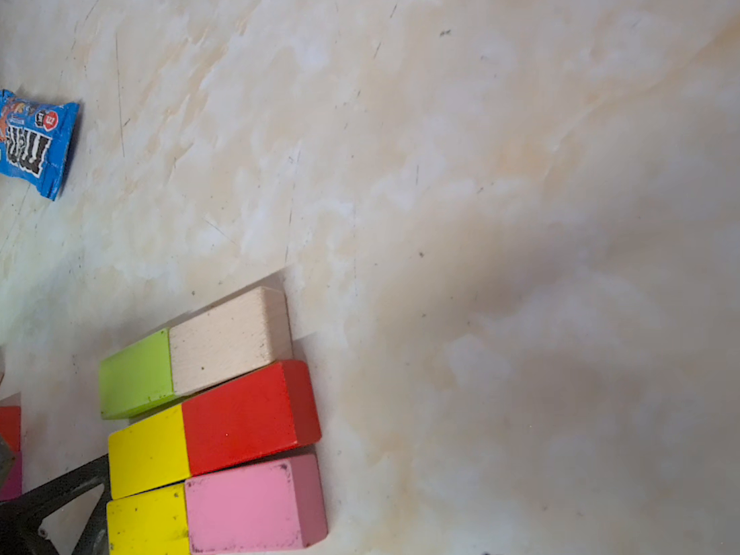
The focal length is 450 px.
Question: how wide the tan block @ <236, 338> is, in centimeters? A rough figure will do. Answer in JSON.
Answer: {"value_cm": 3}

Question: Would a 7 centimetres slot accommodate the red block @ <255, 417> widthwise? Answer in JSON.
Answer: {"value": true}

Question: I need the actual distance from the green block @ <134, 372> to the pink block @ <255, 506>, not the on-screen one. I need it in centimeters. A rough figure will do. Answer in JSON.
Answer: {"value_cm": 10}

Question: Which is nearer in depth, the pink block @ <255, 506> or the green block @ <134, 372>? Answer in JSON.
Answer: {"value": "pink block"}

